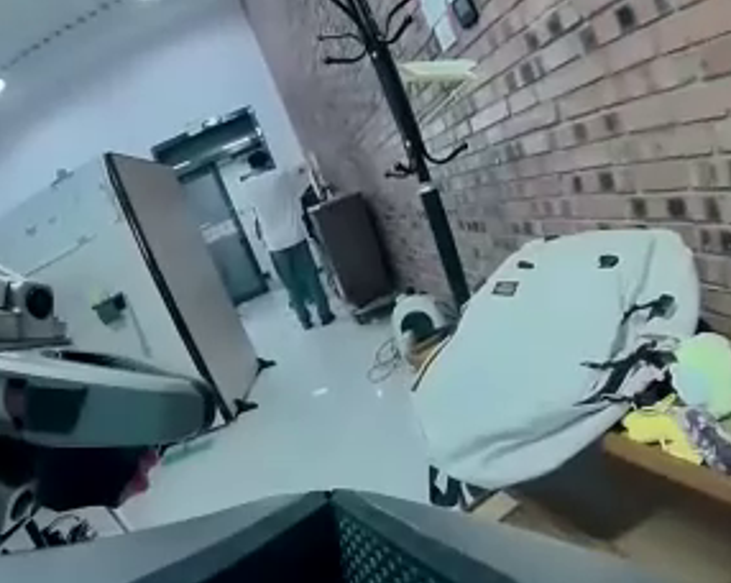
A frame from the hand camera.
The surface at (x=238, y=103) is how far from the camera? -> Approx. 5.23 m.
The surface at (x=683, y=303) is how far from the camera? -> Approx. 0.44 m.
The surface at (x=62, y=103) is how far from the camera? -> Approx. 4.59 m.
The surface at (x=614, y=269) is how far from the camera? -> Approx. 0.52 m.
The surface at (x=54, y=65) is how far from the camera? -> Approx. 4.44 m.
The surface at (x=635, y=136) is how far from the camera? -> Approx. 0.66 m.
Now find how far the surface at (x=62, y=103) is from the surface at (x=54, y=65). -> Approx. 0.68 m.
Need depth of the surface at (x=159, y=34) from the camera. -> Approx. 4.76 m.
